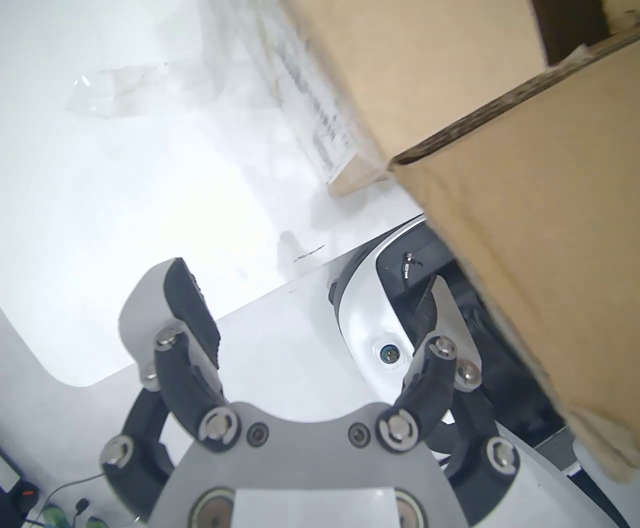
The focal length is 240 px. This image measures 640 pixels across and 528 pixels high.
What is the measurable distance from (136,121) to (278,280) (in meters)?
0.211

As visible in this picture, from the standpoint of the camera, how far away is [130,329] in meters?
0.081

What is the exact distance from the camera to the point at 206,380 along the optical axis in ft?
0.253

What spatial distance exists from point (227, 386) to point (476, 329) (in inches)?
36.20

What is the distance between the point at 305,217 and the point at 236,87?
140mm

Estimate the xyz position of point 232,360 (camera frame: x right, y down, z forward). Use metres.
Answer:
(-0.318, 0.382, 0.953)

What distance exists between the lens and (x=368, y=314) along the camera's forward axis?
1.939ft

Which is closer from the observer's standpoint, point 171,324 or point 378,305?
point 171,324

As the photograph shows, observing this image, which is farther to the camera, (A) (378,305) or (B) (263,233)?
(A) (378,305)

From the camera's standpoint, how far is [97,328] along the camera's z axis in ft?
0.866

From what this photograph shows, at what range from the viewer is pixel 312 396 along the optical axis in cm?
99.4

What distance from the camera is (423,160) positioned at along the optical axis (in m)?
0.095

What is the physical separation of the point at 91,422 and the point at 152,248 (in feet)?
4.202

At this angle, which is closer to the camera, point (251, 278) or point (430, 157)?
point (430, 157)

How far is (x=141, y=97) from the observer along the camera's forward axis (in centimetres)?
21.8

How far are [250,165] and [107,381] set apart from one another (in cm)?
118.5

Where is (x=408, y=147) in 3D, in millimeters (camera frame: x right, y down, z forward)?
(37, -45, 90)

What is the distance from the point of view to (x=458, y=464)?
0.066 meters

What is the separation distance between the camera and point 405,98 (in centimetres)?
8.8

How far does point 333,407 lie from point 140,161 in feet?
3.563

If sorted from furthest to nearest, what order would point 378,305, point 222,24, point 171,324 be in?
point 378,305
point 222,24
point 171,324

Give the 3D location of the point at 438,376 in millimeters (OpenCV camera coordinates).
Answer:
(41, 36, 76)

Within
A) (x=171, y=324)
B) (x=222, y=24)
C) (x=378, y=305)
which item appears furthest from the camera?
(x=378, y=305)
